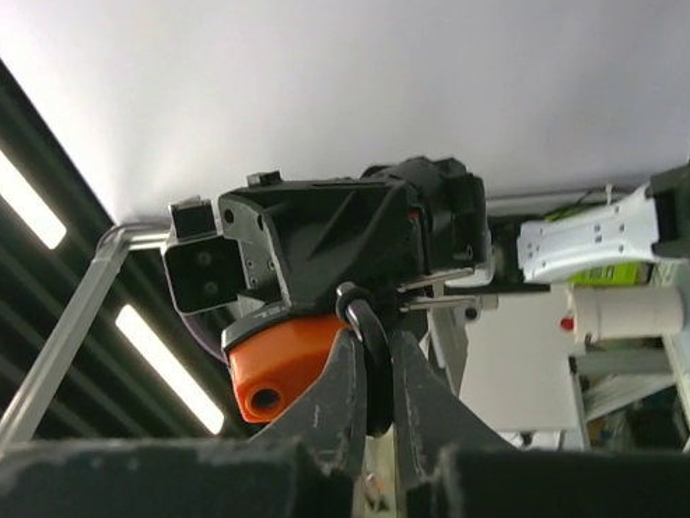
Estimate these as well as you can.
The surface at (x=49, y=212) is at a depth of 216 centimetres.
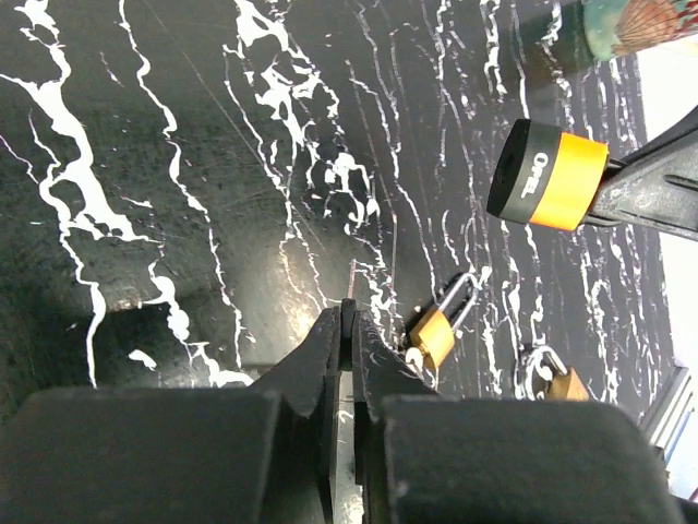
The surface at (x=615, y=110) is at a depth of 52 centimetres.
